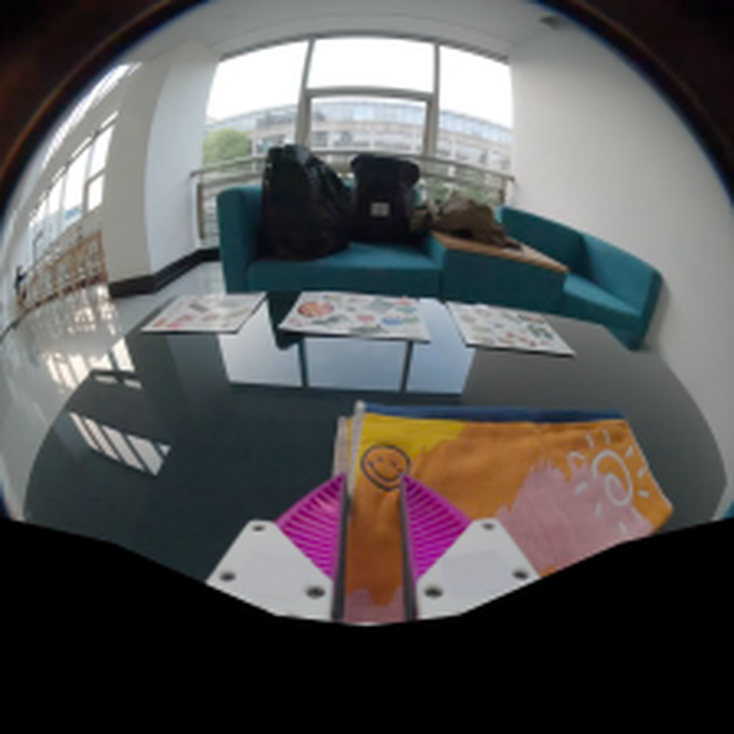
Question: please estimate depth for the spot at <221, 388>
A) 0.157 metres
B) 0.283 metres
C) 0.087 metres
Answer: B

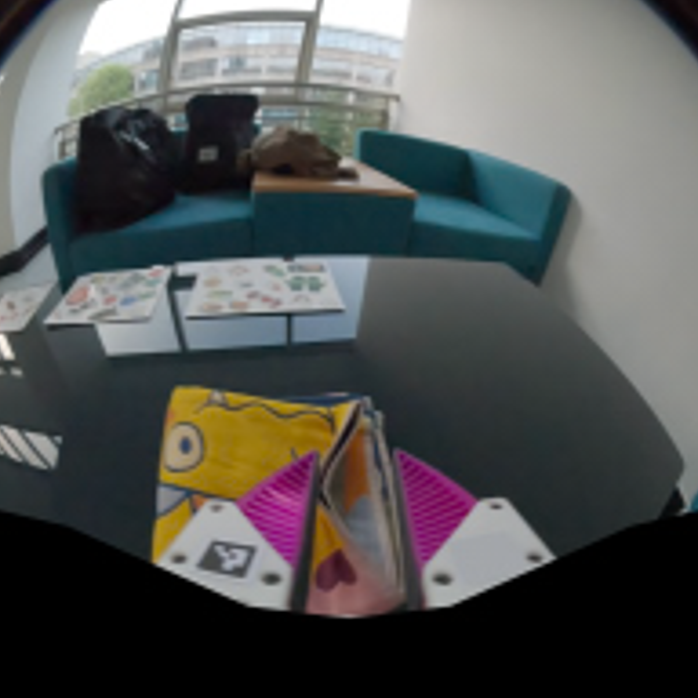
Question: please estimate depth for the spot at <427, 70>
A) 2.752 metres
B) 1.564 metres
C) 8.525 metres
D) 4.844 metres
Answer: B

